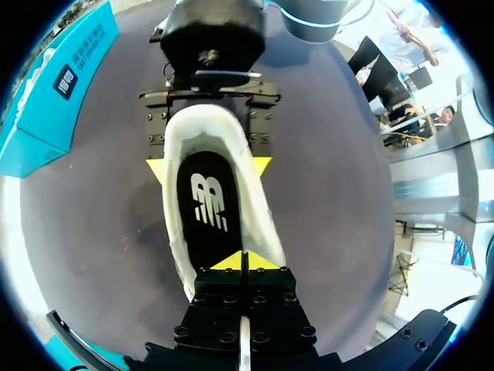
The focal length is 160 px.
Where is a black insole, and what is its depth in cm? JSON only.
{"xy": [206, 187], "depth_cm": 15.5}
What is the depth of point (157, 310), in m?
0.16
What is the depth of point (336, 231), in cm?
22.7
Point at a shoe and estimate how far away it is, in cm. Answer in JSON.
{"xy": [214, 204], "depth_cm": 15.6}
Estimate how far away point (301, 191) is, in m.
0.22
